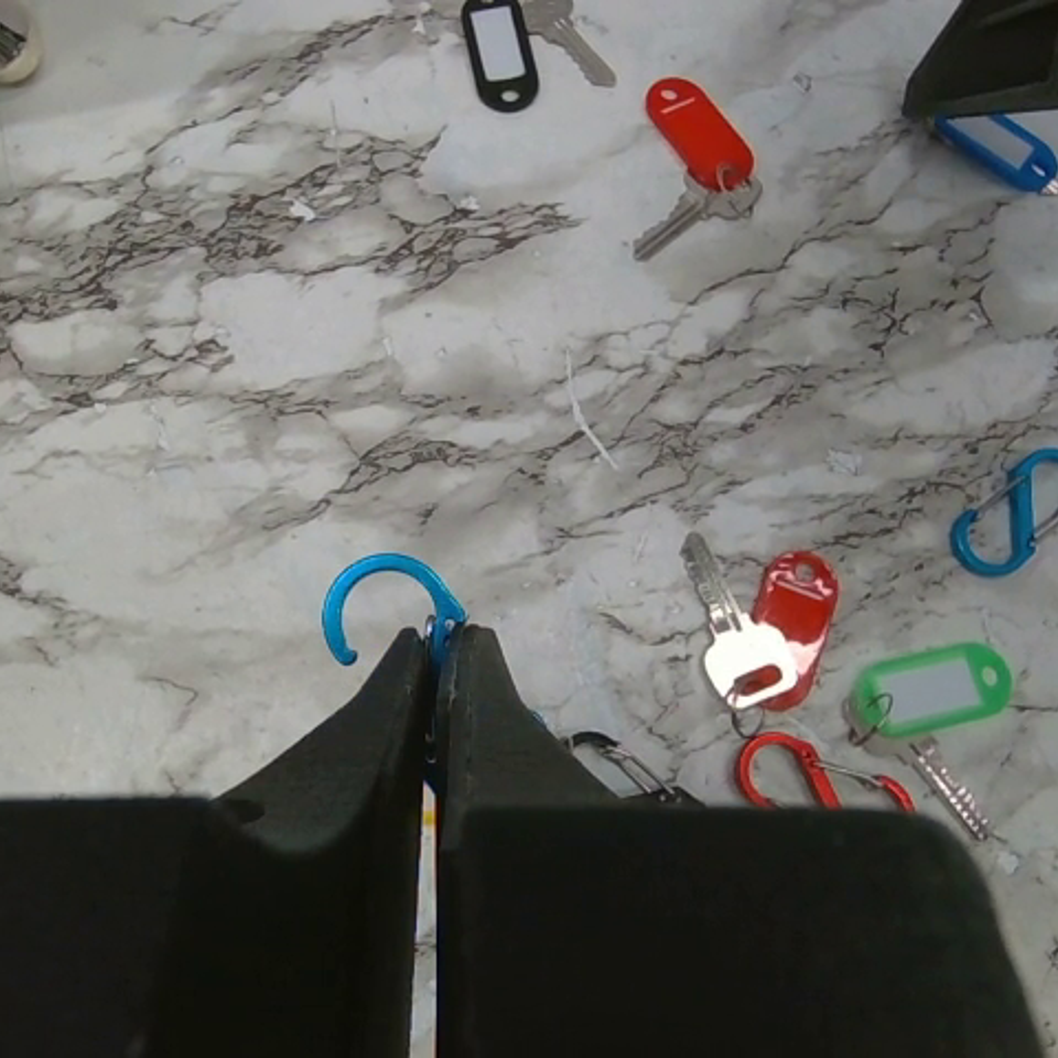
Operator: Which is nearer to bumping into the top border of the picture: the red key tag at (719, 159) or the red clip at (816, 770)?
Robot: the red key tag
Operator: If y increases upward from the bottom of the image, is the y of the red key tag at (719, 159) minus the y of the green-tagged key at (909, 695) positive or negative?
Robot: positive
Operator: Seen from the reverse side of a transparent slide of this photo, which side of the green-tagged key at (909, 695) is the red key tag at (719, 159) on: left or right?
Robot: right
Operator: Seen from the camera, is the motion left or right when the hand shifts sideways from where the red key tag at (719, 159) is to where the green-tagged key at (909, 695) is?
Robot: right
